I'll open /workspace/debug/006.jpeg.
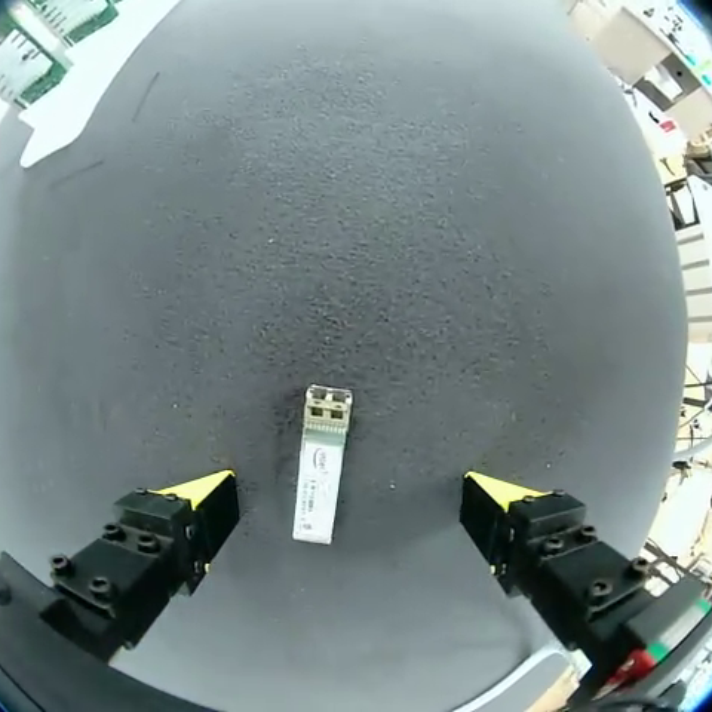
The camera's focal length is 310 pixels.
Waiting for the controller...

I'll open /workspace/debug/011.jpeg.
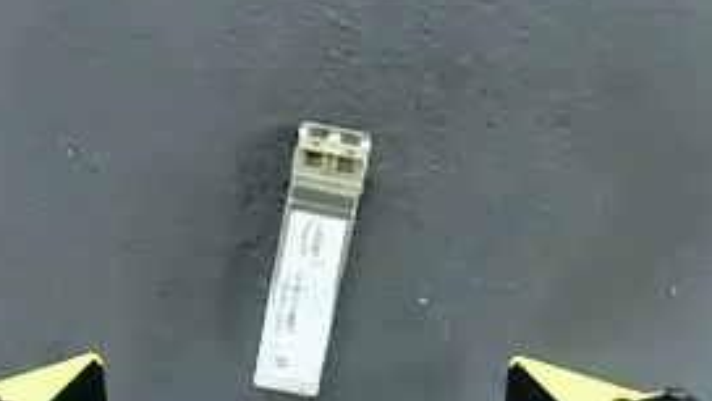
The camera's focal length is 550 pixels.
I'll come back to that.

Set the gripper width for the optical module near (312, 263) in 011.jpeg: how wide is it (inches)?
0.5 in.

